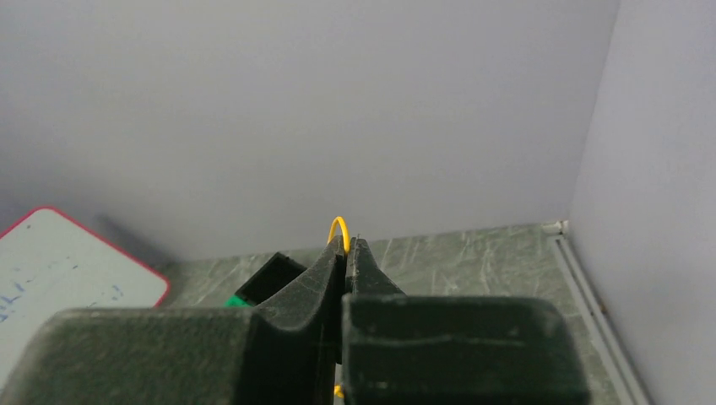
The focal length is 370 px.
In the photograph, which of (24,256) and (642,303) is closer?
(642,303)

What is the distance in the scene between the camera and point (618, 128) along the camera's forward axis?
547 mm

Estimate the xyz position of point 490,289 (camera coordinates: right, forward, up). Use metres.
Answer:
(0.241, 0.696, -0.170)

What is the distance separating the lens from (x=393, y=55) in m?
0.570

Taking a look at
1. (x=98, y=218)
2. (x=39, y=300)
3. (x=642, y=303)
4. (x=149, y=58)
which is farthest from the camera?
(x=98, y=218)

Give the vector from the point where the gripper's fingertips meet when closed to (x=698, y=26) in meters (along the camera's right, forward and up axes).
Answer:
(0.356, 0.231, 0.201)

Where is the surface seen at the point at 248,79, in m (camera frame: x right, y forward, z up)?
(-0.193, 0.608, 0.202)

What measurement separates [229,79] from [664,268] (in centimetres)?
70.1

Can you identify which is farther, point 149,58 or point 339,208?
point 339,208

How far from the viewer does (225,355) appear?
31mm

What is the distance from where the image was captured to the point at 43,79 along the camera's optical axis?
2.035 feet

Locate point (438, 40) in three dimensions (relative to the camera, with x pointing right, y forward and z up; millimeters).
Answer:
(112, 553, 244)

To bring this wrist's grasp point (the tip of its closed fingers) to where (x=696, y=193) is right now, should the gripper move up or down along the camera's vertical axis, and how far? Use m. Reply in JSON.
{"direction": "up", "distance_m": 0.027}

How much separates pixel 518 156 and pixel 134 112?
2.331 feet

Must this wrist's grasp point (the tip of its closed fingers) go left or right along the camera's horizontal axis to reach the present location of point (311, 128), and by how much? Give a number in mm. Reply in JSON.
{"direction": "left", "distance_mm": 91}

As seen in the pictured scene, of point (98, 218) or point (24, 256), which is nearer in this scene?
point (24, 256)

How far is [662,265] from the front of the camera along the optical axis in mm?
484

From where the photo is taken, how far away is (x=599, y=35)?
0.537 metres

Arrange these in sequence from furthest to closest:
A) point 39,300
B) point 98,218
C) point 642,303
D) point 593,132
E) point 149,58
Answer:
point 98,218
point 39,300
point 593,132
point 149,58
point 642,303

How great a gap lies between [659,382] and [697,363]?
10.4 cm

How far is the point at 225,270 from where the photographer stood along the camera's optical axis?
86.5cm

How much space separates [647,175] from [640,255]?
0.401 ft

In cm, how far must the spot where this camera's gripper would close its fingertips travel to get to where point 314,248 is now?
73.0

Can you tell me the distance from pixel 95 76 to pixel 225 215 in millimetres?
350

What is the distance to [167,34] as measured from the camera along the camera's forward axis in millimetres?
561

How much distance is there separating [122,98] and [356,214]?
0.487 meters

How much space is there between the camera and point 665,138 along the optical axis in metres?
0.449
